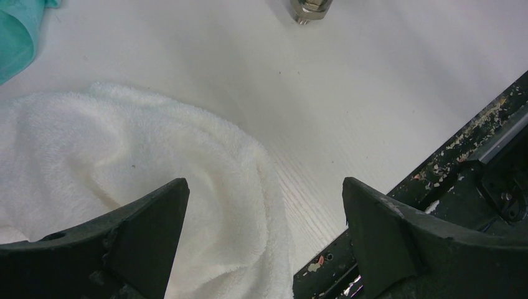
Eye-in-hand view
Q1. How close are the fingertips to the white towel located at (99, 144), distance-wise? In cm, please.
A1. 11.0 centimeters

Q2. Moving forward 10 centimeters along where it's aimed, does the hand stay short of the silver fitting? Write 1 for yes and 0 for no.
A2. 1

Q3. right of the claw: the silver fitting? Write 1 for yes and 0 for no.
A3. 1

